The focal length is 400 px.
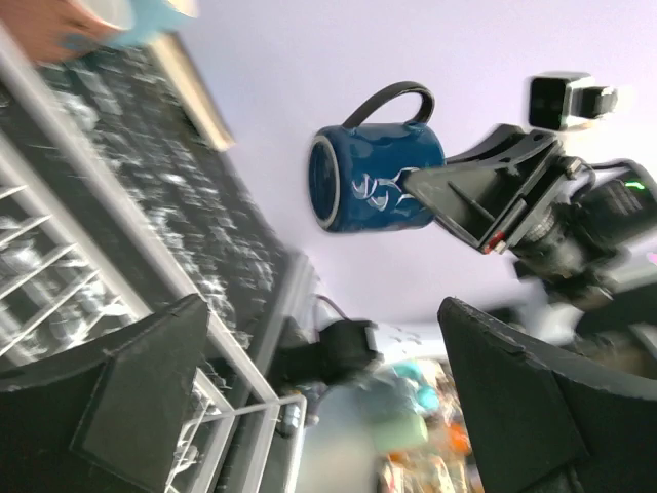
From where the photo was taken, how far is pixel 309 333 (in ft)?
2.453

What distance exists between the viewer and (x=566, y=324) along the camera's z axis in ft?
1.750

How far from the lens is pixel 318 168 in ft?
1.024

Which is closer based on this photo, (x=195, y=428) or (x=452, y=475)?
(x=195, y=428)

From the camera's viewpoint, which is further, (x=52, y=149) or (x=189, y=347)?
(x=52, y=149)

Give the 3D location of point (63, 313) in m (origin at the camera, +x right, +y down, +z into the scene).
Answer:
(-0.219, 0.052, 0.325)

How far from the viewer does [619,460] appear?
6.1 cm

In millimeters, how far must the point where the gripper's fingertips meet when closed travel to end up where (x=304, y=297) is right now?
652

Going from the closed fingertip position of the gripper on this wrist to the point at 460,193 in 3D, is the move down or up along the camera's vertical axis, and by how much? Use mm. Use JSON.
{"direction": "up", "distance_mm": 62}

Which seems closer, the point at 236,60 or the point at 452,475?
the point at 236,60

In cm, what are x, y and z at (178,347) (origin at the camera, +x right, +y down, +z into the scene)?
(-4.4, 2.9, 11.7)

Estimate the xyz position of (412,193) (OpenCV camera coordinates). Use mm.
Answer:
(61, -42, 296)

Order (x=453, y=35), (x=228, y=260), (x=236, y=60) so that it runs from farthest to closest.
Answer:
1. (x=236, y=60)
2. (x=453, y=35)
3. (x=228, y=260)

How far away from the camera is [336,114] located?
0.732 m

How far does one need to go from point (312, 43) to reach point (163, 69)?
9.79 inches

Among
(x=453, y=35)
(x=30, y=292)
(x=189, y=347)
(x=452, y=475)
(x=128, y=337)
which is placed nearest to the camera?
(x=128, y=337)

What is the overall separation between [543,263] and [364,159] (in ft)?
0.599

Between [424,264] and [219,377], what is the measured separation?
535mm

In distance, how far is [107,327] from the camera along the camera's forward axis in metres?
0.359

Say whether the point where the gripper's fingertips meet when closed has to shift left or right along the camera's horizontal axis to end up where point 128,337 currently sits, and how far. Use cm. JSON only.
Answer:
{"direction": "left", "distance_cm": 4.7}

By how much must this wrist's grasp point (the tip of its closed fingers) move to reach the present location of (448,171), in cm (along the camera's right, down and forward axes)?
(8.9, -7.8, 14.5)

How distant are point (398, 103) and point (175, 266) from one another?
21.10 inches

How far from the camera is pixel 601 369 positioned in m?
0.082

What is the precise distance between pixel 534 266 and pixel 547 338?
0.260 metres

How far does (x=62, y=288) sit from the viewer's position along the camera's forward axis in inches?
13.05

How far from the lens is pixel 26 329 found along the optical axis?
0.290 meters

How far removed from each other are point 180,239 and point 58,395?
1.497 feet
